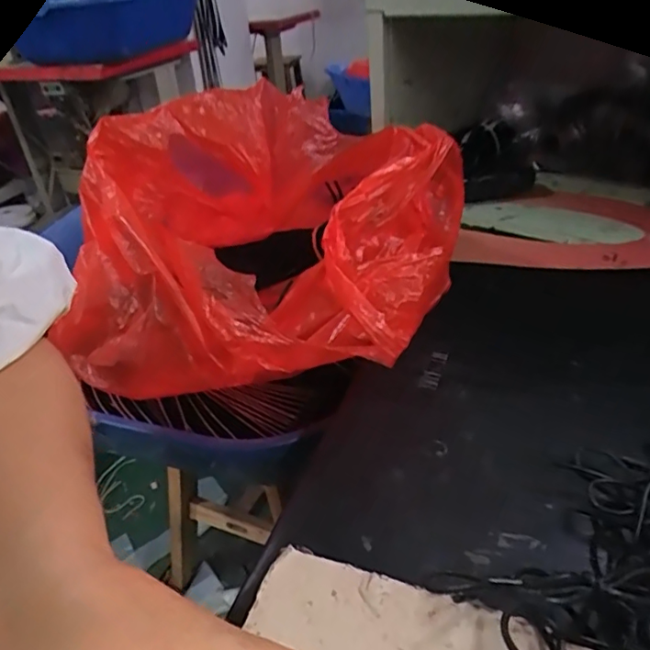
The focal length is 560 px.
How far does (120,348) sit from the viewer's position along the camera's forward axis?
42.2cm

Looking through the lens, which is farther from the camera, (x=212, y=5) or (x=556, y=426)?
(x=212, y=5)

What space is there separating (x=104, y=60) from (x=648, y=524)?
1834mm

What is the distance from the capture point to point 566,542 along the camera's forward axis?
0.935 feet

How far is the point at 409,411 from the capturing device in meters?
0.367

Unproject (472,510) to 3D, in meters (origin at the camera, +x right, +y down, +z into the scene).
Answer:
(0.080, 0.102, 0.305)

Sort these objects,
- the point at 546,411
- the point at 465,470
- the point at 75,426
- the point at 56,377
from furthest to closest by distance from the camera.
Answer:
the point at 546,411
the point at 465,470
the point at 56,377
the point at 75,426

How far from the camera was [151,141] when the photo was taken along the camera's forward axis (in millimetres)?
468

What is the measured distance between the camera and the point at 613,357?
416 millimetres

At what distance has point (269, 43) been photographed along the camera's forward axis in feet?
8.607

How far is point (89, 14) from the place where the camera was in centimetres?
164.4

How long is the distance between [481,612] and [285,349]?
0.598 ft

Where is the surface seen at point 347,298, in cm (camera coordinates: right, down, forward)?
(1.2, -1.4, 30.4)

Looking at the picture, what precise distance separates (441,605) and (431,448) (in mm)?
119

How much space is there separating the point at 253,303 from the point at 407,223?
0.138 metres

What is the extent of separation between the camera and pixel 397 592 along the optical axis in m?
0.239

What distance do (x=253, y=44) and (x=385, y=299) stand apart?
2.679 metres

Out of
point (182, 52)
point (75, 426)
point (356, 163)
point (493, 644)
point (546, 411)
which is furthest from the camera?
point (182, 52)

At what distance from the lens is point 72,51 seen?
1689 millimetres

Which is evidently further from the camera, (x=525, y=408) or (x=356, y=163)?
(x=356, y=163)

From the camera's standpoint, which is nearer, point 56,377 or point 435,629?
point 435,629

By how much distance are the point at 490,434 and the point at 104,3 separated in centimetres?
177.5

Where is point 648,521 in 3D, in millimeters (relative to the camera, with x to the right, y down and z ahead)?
(161, 98, 278)
